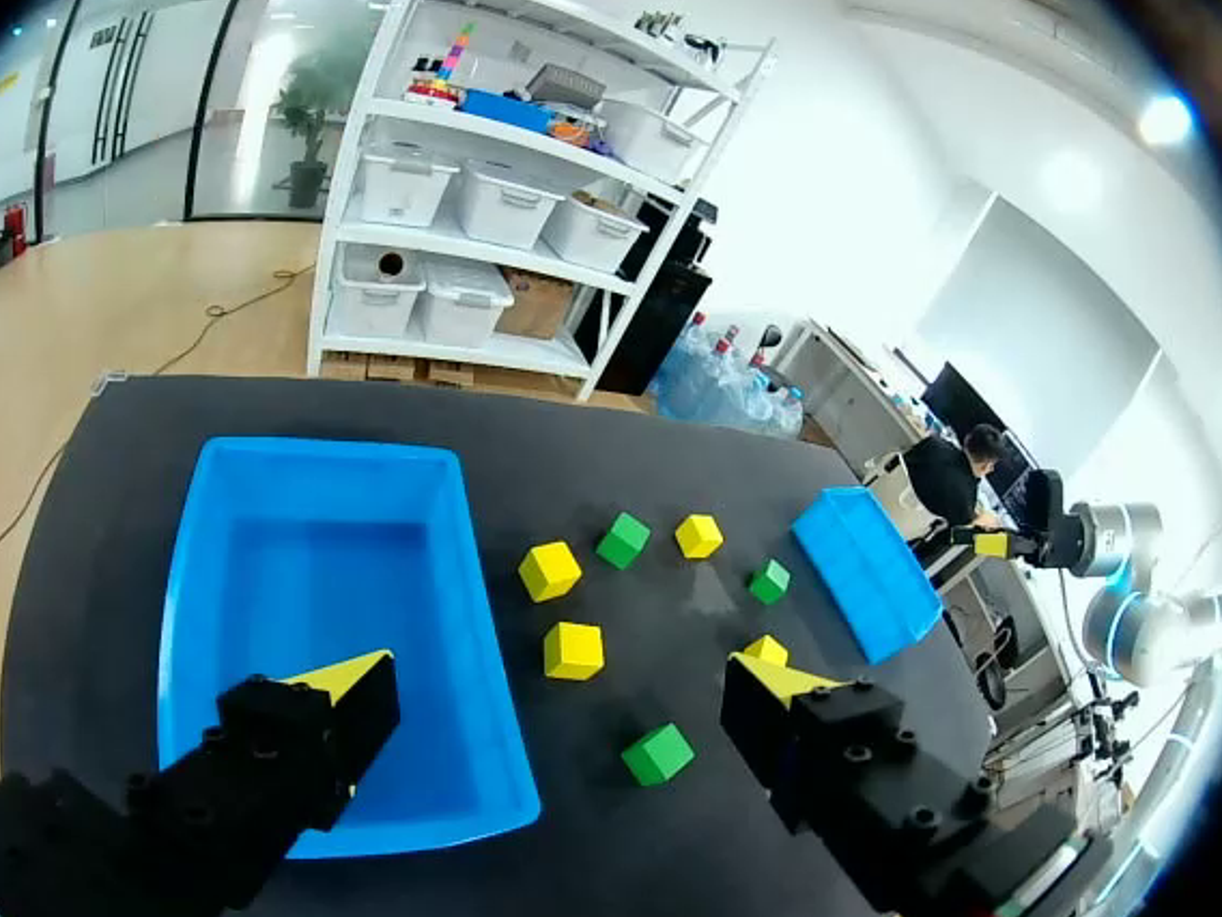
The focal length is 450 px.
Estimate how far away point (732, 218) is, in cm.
192.5
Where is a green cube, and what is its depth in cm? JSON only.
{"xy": [659, 754], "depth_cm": 24.8}
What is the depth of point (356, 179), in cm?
106.7
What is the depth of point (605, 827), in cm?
22.8
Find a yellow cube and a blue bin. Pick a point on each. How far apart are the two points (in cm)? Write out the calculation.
Yellow cube: pixel (549, 569), depth: about 31.6 cm
Blue bin: pixel (885, 593), depth: about 41.5 cm
Difference across the image: about 38.8 cm
Depth difference = 41.5 - 31.6 = 9.9 cm
Straight-line distance = sqrt(difference across the image^2 + depth difference^2) = sqrt(38.8^2 + 9.9^2) = 40.0 cm
